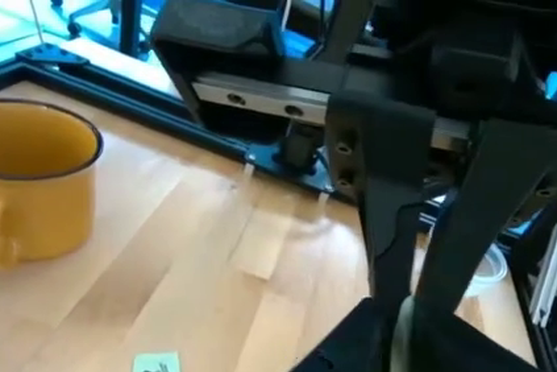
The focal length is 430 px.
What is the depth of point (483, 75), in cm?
12.3
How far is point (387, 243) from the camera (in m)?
0.133
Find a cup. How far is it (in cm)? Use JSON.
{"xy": [16, 149], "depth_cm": 36.6}
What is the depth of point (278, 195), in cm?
56.8
